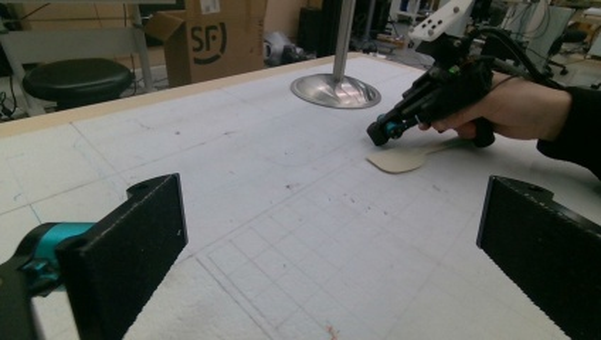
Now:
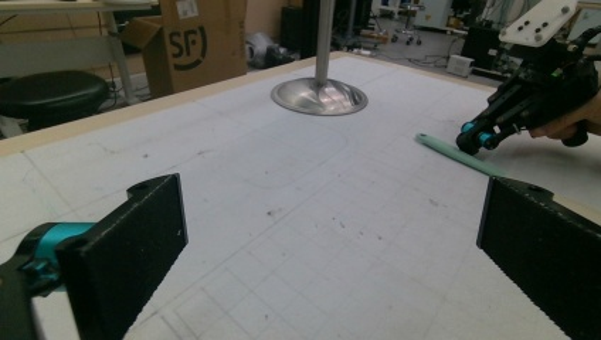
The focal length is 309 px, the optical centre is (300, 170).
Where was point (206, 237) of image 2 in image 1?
[232, 201]
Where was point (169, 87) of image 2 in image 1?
[188, 79]
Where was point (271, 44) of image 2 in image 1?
[288, 44]
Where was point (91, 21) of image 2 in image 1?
[117, 13]
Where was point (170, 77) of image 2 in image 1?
[190, 70]
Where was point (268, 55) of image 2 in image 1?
[285, 55]
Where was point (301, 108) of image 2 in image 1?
[318, 100]
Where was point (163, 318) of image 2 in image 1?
[198, 260]
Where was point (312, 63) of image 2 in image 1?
[330, 60]
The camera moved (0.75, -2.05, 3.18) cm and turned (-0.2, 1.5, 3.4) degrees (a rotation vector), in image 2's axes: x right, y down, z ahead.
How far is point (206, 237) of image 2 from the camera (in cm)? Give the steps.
Match in image 1: (232, 201)
Lens distortion: small
With the camera's turn undone = (232, 201) rotated by (0.2, -1.5, -3.4) degrees = (225, 204)
Parallax in y = 204 - 237 = -33 px
Pixels from centre = 204 - 170 = 34 px
Depth = (focal length * move down - pixels from centre * move ahead) / parallax = (309 * (-2.05) - 34 * 3.18) / (-33) = (-633.45 - 108.12) / (-33) = -741.57 / (-33) = 22.5 cm
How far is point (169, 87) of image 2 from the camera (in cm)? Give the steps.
Match in image 1: (188, 79)
Lens distortion: small
With the camera's turn undone = (188, 79) rotated by (0.2, -1.5, -3.4) degrees = (173, 84)
Parallax in x = 173 - 169 = 4 px, too small to triangulate
Depth ~ 162.6 cm
